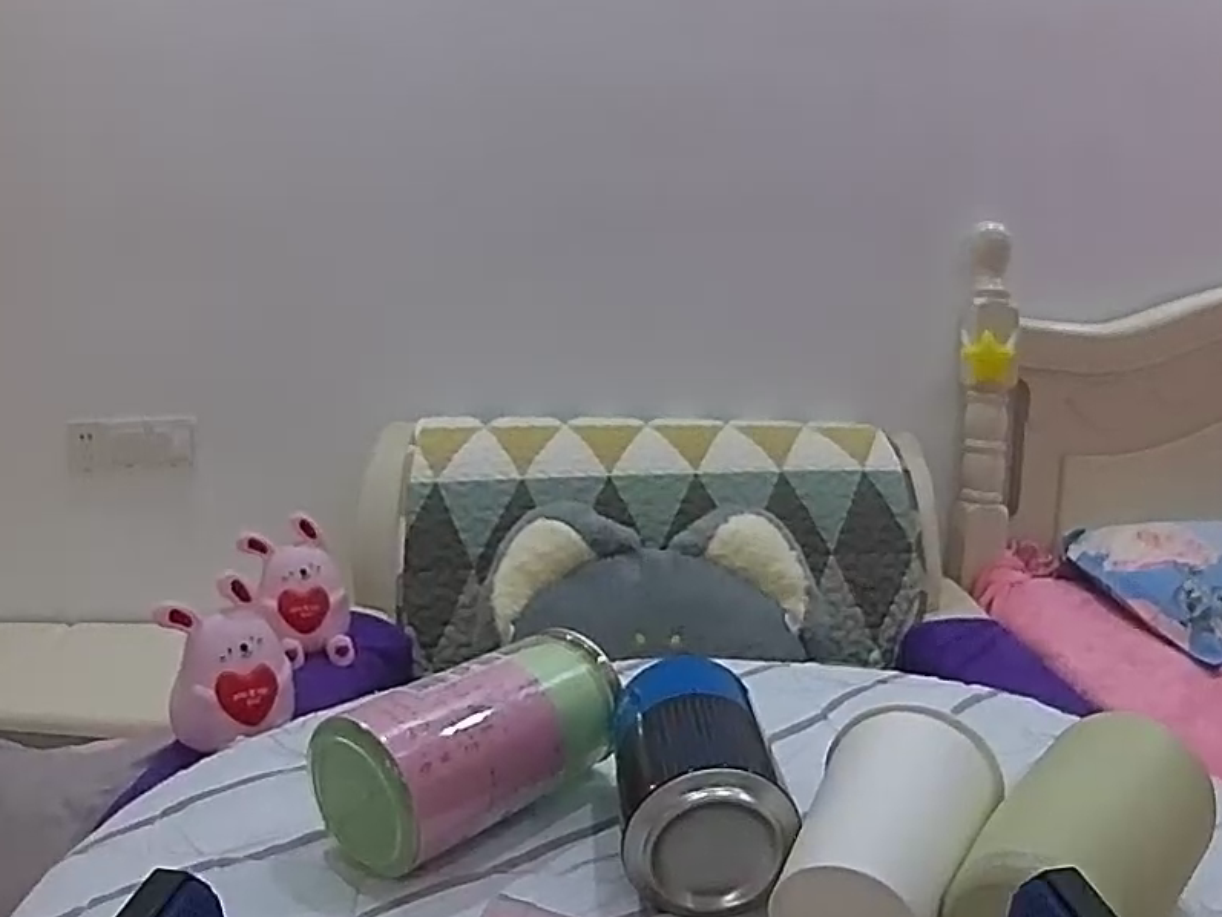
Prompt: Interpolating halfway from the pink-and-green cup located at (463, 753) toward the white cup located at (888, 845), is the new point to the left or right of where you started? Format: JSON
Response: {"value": "right"}

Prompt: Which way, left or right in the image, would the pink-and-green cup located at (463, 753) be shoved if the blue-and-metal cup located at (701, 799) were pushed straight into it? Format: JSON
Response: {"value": "left"}

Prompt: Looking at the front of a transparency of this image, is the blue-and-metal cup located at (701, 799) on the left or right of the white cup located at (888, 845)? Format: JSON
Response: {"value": "left"}

